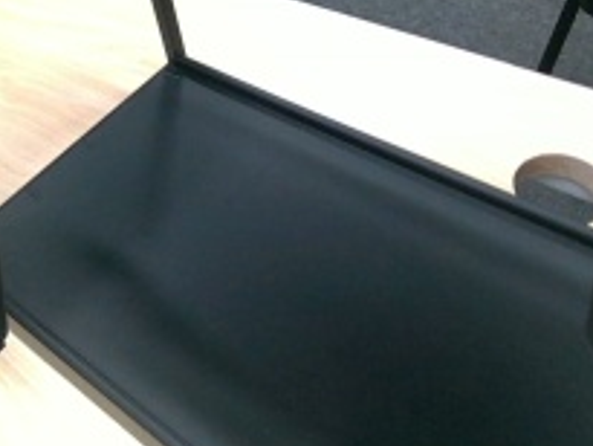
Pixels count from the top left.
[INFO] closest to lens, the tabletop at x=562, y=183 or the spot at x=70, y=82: The tabletop at x=562, y=183
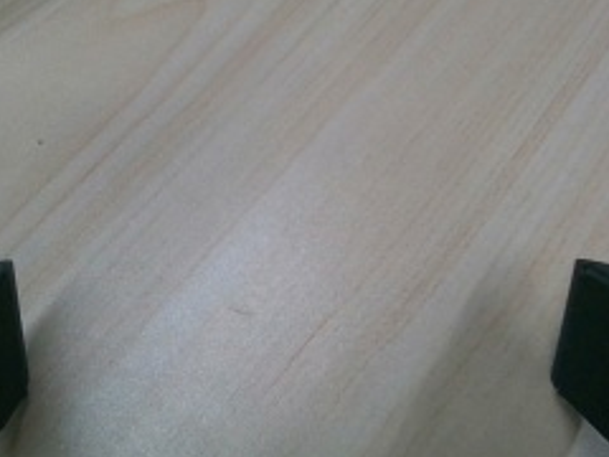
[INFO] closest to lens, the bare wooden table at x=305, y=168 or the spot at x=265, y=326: The spot at x=265, y=326
